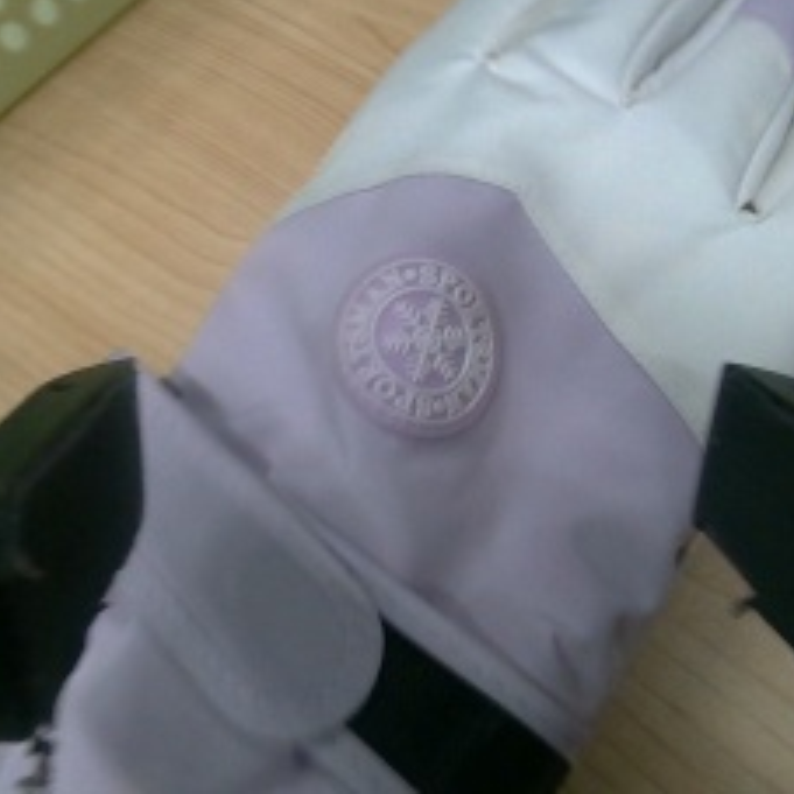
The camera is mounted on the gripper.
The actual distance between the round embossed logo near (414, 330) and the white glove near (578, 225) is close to 38mm.
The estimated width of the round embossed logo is 25mm.
